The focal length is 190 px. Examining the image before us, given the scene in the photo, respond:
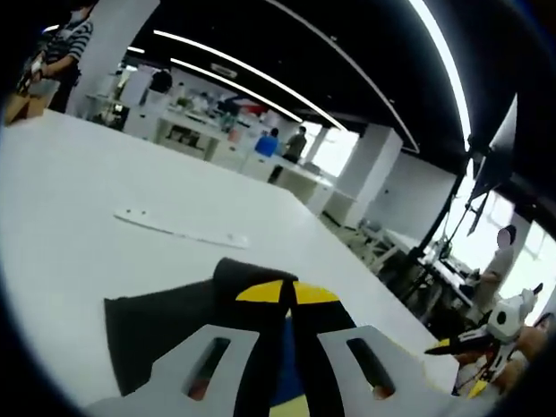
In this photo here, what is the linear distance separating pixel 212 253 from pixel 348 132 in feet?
18.452

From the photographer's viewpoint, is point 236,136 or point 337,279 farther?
point 236,136

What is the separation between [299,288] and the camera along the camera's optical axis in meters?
0.103

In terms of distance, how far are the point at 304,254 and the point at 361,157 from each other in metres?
4.112

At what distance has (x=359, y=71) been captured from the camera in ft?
7.332

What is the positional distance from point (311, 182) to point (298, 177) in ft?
1.117

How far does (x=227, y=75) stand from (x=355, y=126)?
4.325 metres

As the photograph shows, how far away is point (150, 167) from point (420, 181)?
485.0 centimetres

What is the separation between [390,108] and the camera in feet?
8.960

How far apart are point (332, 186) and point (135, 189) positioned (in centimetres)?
310.8

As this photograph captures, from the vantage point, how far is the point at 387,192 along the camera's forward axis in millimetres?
4193

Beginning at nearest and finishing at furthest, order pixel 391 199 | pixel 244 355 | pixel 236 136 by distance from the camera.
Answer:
pixel 244 355, pixel 236 136, pixel 391 199

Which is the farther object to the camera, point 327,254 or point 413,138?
point 413,138

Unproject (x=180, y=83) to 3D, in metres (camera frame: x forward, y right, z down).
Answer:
(4.290, -3.023, -3.729)

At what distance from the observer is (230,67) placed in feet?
15.042

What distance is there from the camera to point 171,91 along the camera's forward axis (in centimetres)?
415.0

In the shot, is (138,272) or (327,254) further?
(327,254)

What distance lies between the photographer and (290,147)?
4149 mm

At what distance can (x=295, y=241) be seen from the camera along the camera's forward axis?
55.2 cm

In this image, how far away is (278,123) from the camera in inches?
219.80

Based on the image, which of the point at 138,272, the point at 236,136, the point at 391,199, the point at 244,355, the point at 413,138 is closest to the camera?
the point at 244,355

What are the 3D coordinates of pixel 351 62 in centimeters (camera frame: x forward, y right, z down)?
(210.9, 109.9, -223.4)

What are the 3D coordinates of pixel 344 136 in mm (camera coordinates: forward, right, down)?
(5105, 1948, -2127)
